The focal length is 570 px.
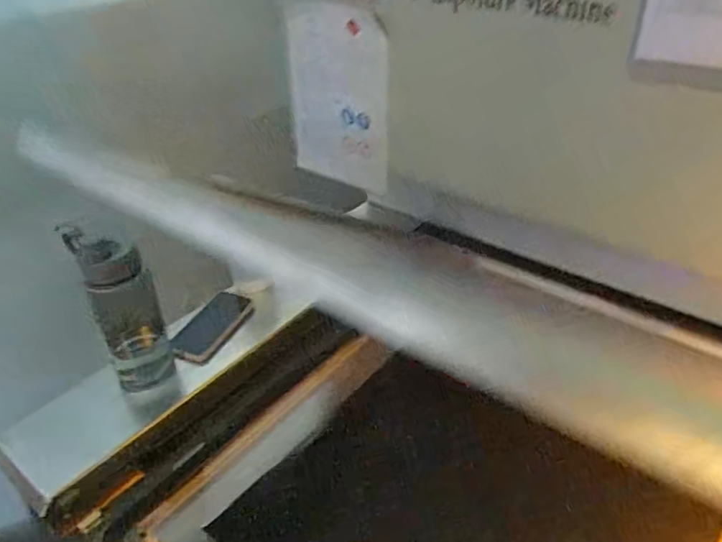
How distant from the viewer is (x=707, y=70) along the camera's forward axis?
0.63 meters

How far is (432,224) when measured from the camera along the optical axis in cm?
104.5

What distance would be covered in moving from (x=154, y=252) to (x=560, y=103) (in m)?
0.72

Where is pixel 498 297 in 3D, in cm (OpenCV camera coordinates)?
(24.6, 4.8, 102.9)

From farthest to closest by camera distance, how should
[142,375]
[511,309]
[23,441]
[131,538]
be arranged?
[511,309] → [142,375] → [23,441] → [131,538]

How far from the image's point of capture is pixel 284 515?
2.514 ft

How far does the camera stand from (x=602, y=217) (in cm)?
87.7

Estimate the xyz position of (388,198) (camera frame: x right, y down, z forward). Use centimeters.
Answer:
(4.9, -12.9, 102.6)

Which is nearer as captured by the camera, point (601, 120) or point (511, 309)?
point (601, 120)

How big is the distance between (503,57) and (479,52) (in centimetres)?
3.6

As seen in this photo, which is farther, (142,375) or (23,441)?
(142,375)

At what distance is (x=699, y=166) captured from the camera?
28.69 inches

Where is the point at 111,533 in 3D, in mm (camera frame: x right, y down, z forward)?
(-321, 338, 738)

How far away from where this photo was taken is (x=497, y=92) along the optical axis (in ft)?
2.65

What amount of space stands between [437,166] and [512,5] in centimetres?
28.9

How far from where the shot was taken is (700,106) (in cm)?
66.9

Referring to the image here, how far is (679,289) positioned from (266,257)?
694 mm

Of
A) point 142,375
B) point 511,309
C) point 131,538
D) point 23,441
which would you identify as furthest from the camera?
point 511,309

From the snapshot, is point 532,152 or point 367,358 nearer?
point 532,152

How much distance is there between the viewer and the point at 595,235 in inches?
35.70

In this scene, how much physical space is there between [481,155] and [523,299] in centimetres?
28.4

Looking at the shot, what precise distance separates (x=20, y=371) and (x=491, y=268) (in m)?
0.78

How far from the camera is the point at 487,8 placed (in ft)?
2.43
